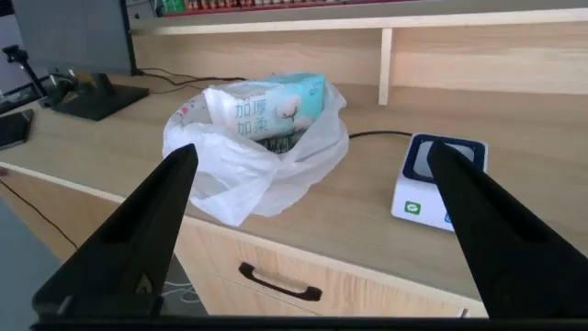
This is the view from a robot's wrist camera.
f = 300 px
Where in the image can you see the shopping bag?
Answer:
column 244, row 188
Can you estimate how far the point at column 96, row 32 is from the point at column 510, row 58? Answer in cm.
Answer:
I'd say 88.1 cm.
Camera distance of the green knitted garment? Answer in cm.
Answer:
I don't see the green knitted garment anywhere in the frame.
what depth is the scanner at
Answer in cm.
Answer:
The camera is 35.7 cm from the scanner.
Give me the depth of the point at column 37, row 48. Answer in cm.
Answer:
Estimated at 83.7 cm.
